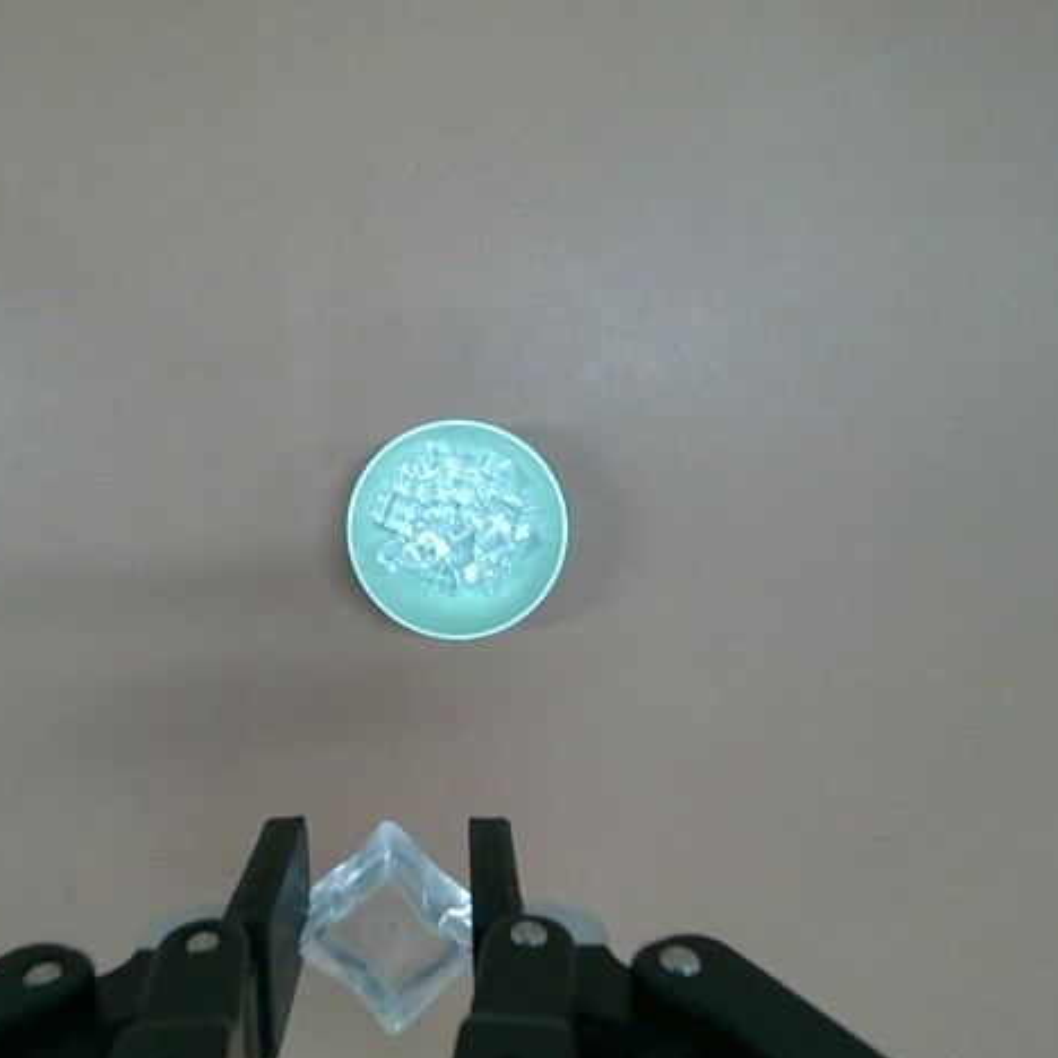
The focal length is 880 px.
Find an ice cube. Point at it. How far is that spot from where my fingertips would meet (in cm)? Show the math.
Where the fingertips would meet: pixel (386, 864), depth ≈ 16.4 cm
Ice cube: pixel (385, 928), depth ≈ 17.6 cm
Forward = object depth - fingertip depth = 17.6 - 16.4 = 1.2 cm
Right of the fingertips ≈ -0.1 cm
Down from the fingertips ≈ 1.7 cm
Distance = √(forward² + right² + down²) = √(1.2² + (-0.1)² + 1.7²) = 2.1 cm
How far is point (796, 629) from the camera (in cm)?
58.5
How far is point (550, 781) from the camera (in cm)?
60.7
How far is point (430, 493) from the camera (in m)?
0.560
